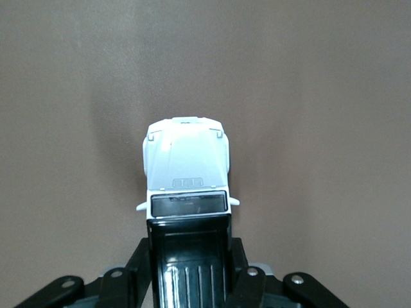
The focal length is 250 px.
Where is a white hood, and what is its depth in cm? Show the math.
Location: (186, 161)
Edge pixels: (183, 117), (188, 190)
Apparent size = √((188 − 183)² + (190 − 117)²) = 73 px
Physical size ≈ 4.3 cm
Distance = focal length × physical size / apparent size = 250 × 4.3 / 73 = 14.7 cm
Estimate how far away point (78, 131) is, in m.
0.168
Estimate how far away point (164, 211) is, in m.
0.131
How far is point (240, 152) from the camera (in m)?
0.180
